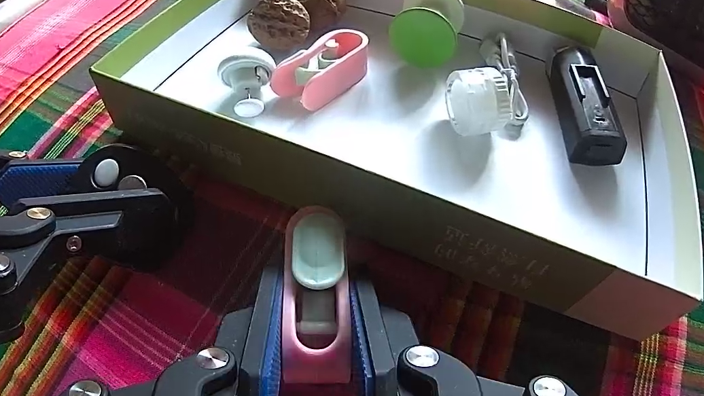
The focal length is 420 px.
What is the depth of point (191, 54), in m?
0.213
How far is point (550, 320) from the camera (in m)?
0.118
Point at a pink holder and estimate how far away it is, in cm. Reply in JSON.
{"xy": [322, 70], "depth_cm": 17.4}
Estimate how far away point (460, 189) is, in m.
0.153
